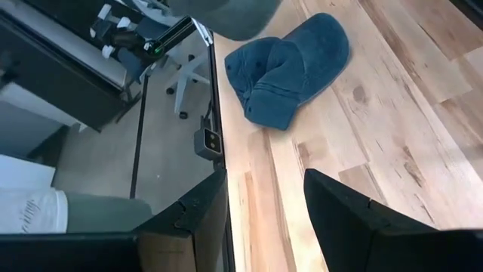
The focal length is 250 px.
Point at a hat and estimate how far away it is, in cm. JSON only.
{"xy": [281, 69], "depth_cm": 39.6}
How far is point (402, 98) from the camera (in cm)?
32.3
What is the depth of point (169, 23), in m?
1.613
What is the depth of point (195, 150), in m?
0.432
